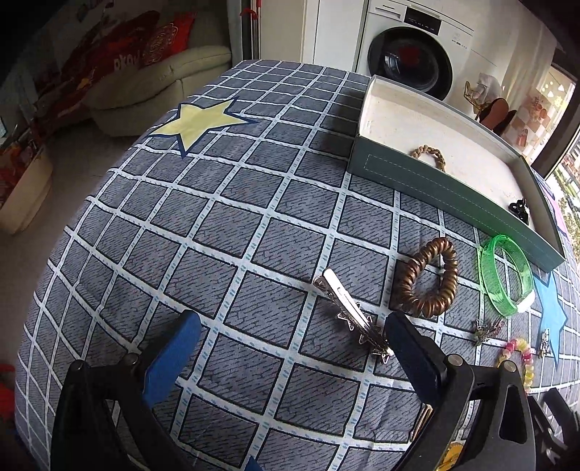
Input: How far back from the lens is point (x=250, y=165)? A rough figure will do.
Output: 17 centimetres
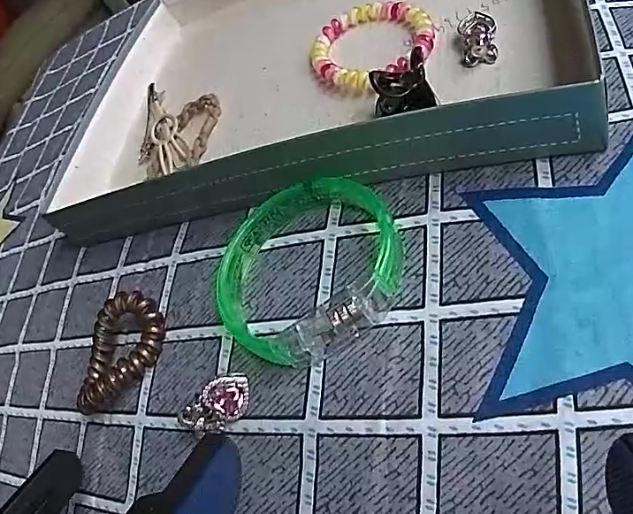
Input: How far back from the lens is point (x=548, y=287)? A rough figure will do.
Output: 17 centimetres
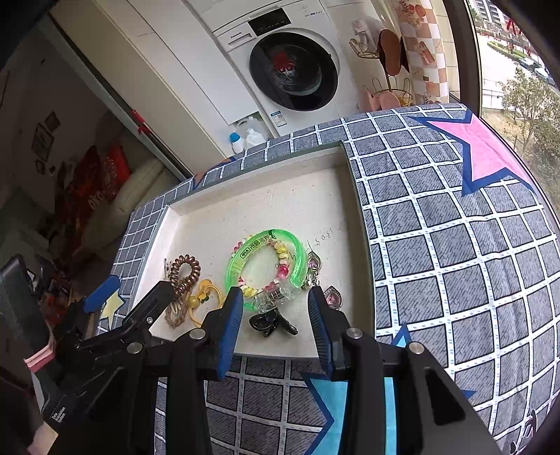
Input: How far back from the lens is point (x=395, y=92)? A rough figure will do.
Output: 91 centimetres
